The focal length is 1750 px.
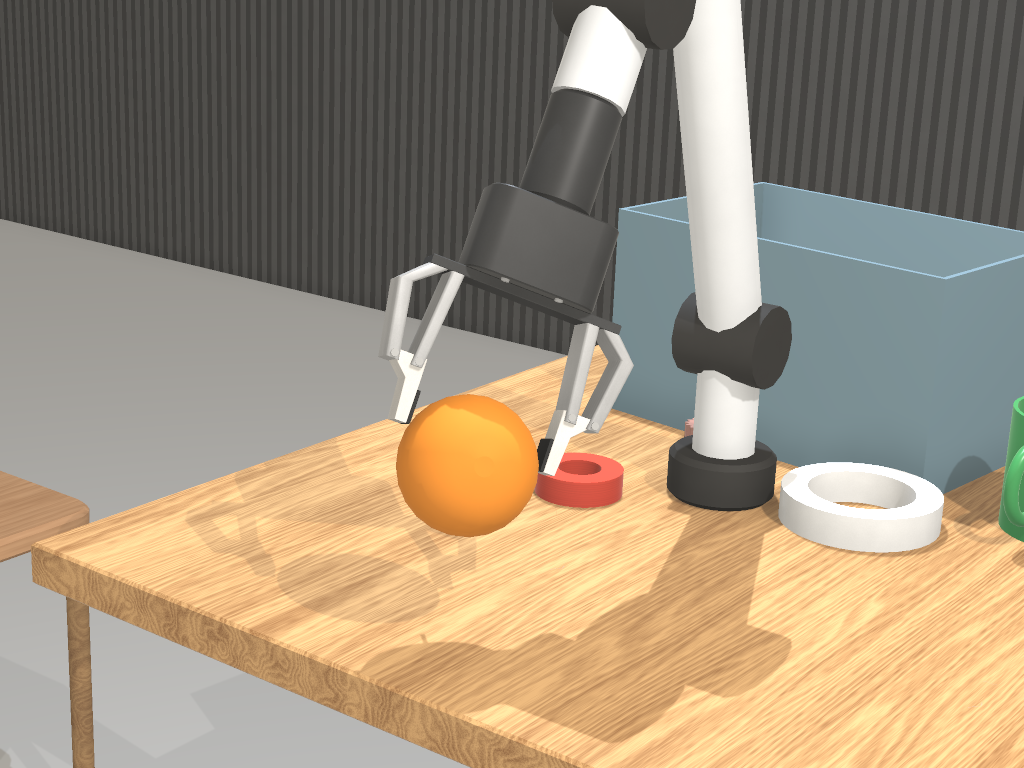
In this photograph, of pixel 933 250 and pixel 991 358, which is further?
pixel 933 250

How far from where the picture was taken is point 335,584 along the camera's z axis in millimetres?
1107

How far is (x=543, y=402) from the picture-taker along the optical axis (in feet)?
4.86

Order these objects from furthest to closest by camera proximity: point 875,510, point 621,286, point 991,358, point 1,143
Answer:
point 1,143 > point 621,286 > point 991,358 > point 875,510

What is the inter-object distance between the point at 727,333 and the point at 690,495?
122 mm

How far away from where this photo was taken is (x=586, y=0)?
1.03 metres

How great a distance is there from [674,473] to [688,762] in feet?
1.26

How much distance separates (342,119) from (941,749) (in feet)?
13.54

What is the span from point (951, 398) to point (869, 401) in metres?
0.06

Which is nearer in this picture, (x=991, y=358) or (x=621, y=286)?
(x=991, y=358)

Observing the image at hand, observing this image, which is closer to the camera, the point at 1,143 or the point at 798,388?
the point at 798,388

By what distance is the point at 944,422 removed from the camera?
1.28 m

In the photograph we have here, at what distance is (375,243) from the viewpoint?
491.9cm

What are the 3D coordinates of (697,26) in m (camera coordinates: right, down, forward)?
(0.118, -0.227, 1.112)

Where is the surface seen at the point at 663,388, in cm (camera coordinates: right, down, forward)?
(12.4, 0.4, 143.1)

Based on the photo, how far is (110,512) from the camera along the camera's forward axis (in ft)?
11.25

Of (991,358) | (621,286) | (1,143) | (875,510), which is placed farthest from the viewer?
(1,143)

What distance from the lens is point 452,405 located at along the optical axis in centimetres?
98.7

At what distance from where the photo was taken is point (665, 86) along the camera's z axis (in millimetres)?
4246

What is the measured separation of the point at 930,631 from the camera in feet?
3.52

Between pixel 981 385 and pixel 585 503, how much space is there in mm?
316

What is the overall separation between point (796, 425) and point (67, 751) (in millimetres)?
1556

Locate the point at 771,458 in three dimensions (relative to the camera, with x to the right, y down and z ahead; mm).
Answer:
(188, 54, 1266)
